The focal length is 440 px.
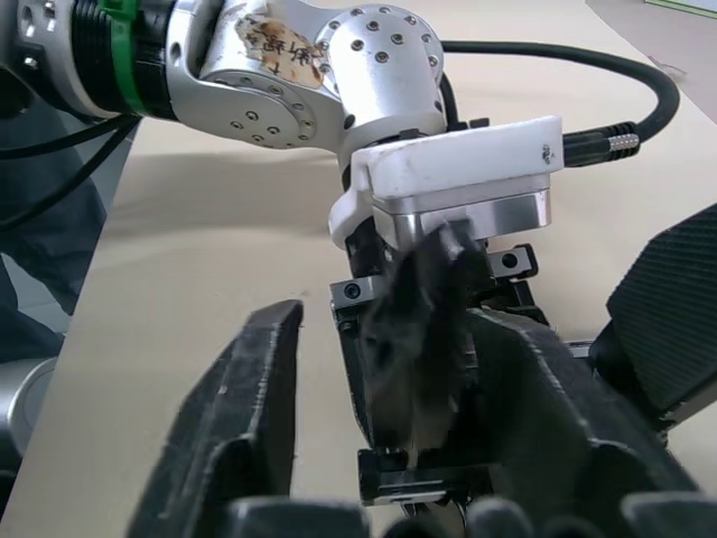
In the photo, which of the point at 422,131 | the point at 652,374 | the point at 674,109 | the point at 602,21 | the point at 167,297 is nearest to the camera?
the point at 652,374

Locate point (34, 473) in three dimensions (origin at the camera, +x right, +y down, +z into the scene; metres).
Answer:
(-0.128, 0.080, 0.172)

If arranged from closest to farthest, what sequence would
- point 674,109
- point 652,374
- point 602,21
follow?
point 652,374
point 674,109
point 602,21

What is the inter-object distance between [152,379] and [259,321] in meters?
0.141

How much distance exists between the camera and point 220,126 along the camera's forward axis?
19.9 cm

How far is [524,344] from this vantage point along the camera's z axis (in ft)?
0.250

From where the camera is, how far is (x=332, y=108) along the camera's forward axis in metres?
0.183

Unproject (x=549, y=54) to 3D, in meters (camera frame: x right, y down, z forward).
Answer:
(0.086, -0.098, 0.201)

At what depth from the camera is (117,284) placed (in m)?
0.230

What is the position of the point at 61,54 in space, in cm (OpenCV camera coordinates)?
(-12.1, -8.6, 17.6)

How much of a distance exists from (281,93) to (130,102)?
72 mm

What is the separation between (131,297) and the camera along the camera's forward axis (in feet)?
0.734

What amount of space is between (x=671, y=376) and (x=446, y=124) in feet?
0.418

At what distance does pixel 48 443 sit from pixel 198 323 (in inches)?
2.95

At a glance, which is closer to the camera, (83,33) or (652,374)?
(652,374)

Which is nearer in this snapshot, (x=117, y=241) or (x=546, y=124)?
(x=546, y=124)

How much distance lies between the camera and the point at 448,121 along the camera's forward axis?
18.5 centimetres

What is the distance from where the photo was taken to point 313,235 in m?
0.245

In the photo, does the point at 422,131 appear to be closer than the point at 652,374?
No

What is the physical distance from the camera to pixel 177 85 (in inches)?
7.24

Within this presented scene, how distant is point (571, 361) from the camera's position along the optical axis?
0.072m

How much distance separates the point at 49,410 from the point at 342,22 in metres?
0.205

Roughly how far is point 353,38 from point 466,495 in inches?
6.59
